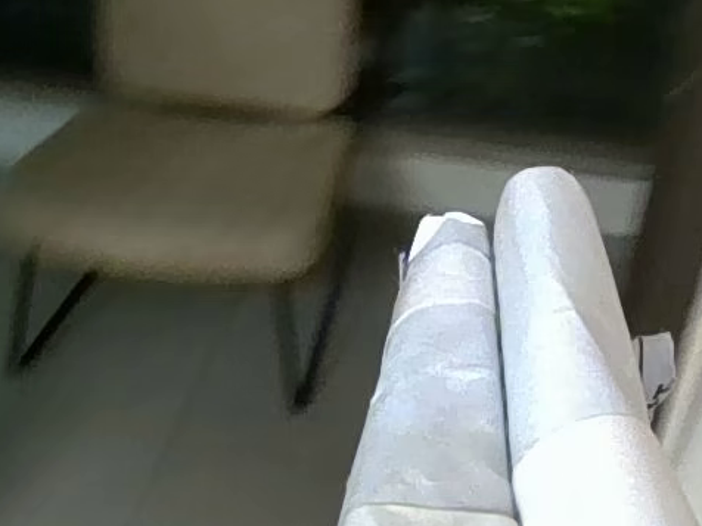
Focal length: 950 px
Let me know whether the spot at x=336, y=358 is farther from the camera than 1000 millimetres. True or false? true
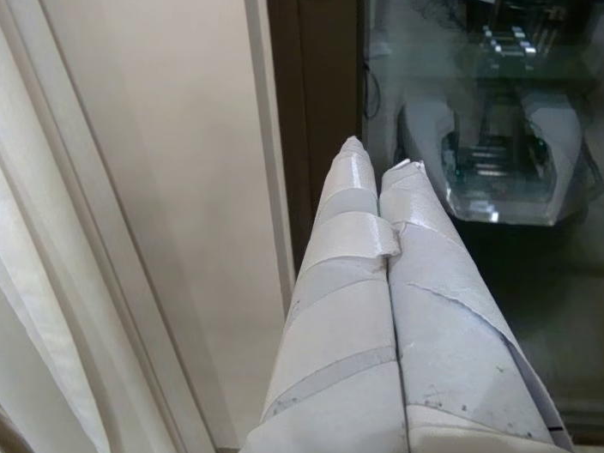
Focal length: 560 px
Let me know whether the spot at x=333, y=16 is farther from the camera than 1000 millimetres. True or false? false
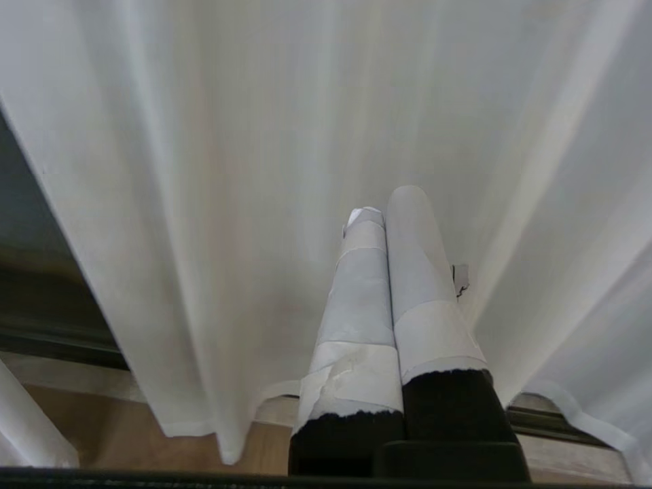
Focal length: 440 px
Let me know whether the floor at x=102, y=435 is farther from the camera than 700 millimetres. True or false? true
